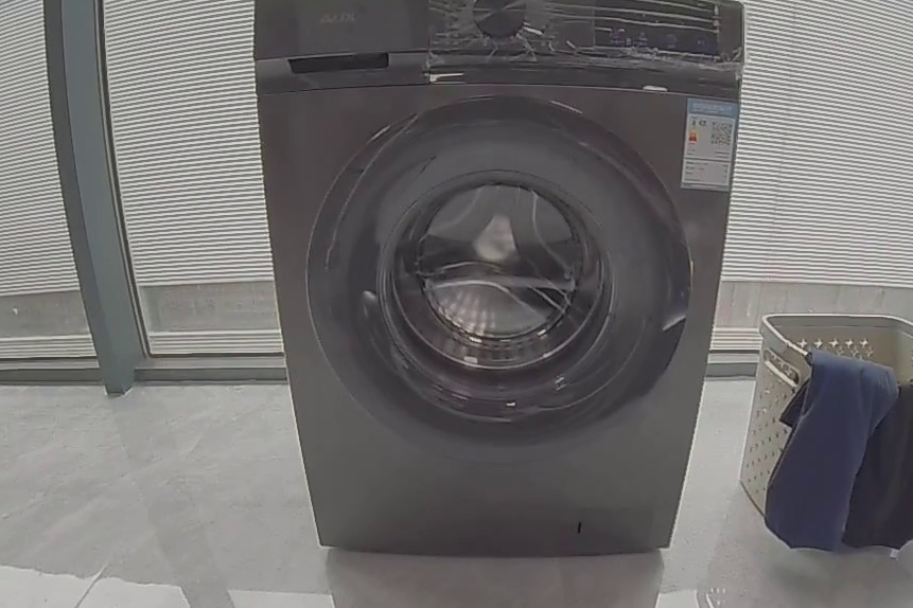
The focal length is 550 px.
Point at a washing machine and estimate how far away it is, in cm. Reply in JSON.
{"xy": [496, 173], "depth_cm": 63.5}
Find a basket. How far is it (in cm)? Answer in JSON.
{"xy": [892, 342], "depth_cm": 99.6}
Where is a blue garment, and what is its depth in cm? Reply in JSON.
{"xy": [849, 393], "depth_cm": 73.4}
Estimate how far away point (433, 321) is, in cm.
74.3
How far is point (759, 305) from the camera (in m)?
1.555
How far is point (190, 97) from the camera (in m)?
1.248
